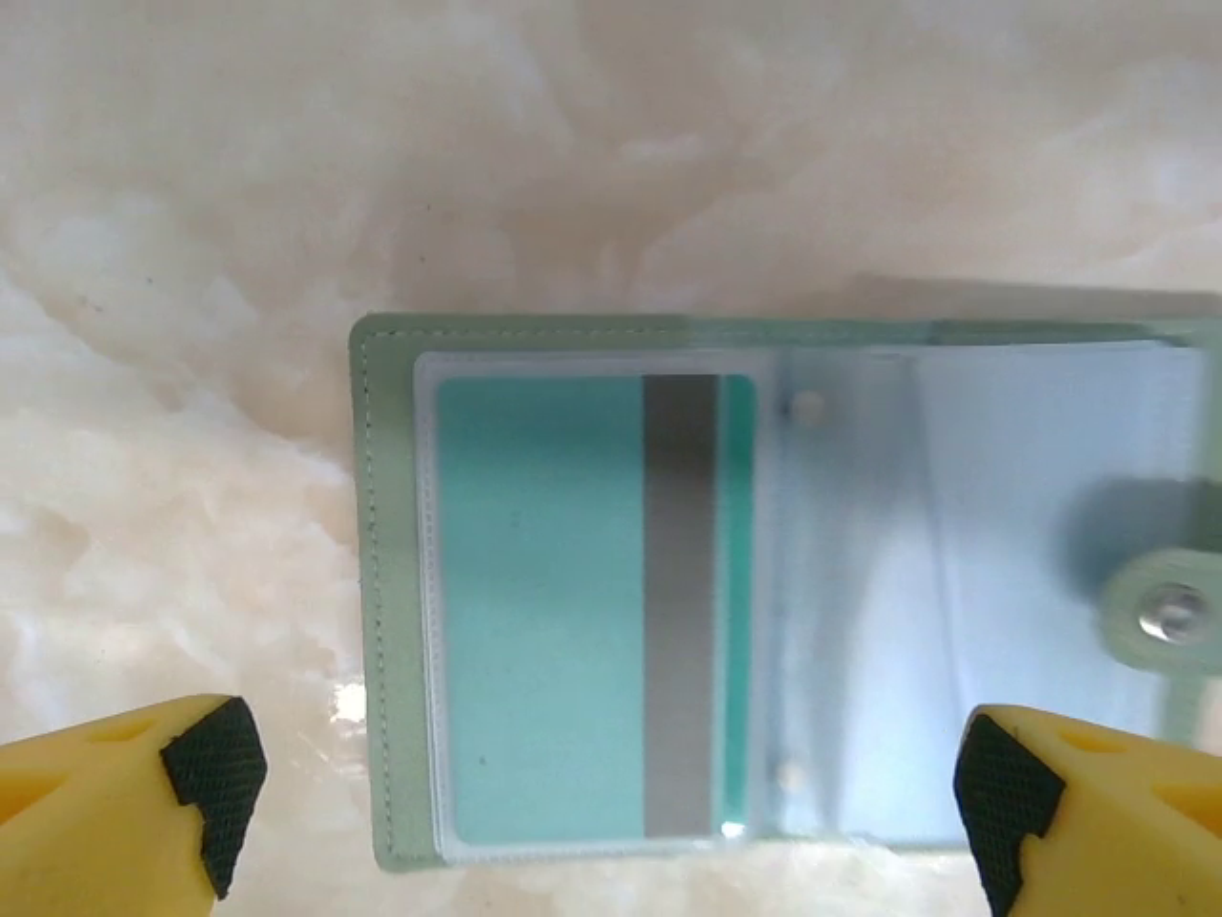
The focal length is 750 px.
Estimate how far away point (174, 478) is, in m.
0.14
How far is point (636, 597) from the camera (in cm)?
13.4
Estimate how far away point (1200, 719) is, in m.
0.15
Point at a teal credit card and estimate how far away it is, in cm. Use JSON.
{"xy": [545, 612], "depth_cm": 13.4}
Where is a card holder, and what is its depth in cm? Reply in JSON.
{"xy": [388, 574], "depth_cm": 14.6}
